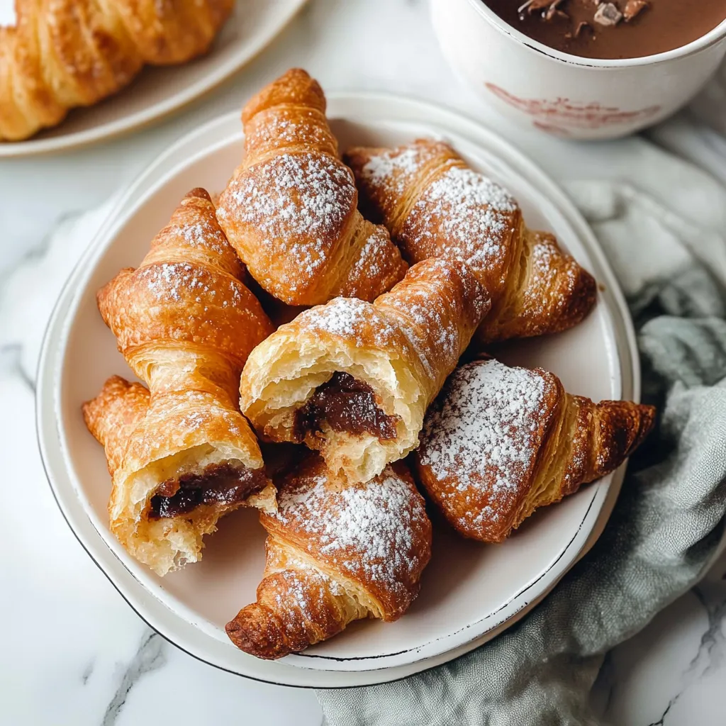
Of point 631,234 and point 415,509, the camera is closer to point 415,509.
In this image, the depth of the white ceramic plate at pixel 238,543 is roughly 53.7 centimetres.
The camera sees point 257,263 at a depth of 52.5 centimetres.
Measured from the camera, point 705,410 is 55.8 centimetres away.
